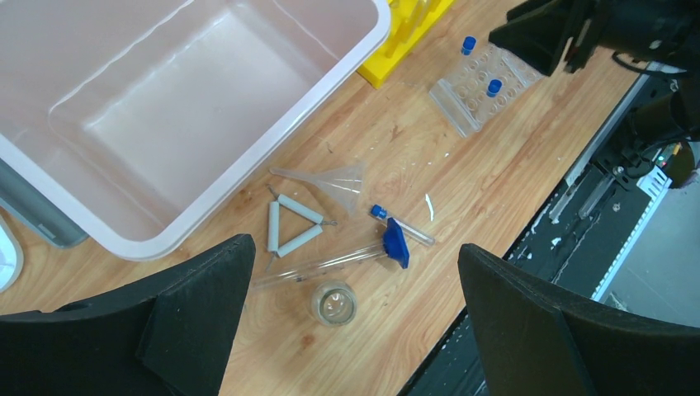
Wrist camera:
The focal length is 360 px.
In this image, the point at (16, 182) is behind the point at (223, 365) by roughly twelve centimetres.
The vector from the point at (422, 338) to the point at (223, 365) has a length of thirty-three centimetres.
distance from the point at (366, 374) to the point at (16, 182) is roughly thirty-five centimetres
